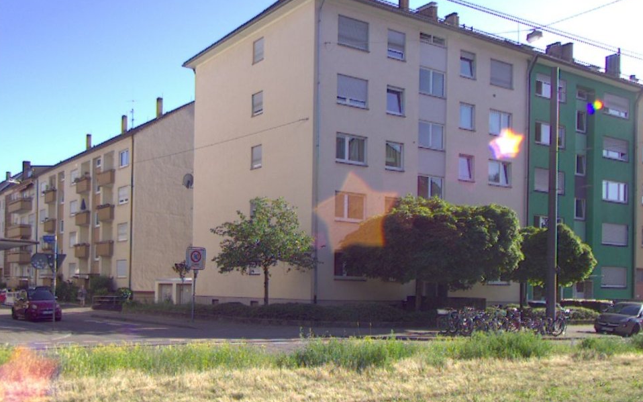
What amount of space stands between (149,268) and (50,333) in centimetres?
2883

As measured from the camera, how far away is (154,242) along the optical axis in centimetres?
5009

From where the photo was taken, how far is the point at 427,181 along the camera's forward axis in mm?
39174

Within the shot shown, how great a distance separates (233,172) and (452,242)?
1466cm

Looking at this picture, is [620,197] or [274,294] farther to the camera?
[620,197]

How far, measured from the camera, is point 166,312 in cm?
3364

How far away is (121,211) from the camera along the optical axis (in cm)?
5056

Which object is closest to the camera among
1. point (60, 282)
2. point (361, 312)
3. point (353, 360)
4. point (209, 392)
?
point (209, 392)

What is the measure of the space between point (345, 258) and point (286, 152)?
21.8 ft

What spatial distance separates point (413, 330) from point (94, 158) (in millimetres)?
39354

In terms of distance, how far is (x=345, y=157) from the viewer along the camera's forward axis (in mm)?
34272

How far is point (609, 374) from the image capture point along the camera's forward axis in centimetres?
1204

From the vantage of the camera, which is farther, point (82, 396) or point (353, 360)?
point (353, 360)

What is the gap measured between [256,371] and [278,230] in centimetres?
1827

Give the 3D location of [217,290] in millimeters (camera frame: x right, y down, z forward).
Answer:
(-6200, 5086, 38544)

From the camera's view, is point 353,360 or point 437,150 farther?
point 437,150

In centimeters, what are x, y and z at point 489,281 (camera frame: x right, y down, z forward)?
(966, 460, 4031)

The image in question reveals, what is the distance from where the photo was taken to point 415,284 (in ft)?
103

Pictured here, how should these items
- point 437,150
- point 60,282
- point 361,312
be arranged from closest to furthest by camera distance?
point 361,312, point 437,150, point 60,282

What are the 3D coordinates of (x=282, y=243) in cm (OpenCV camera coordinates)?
(-165, 171, 2799)

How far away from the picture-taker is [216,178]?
39514mm

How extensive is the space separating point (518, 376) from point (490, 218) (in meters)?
19.1

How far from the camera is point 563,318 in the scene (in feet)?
97.3
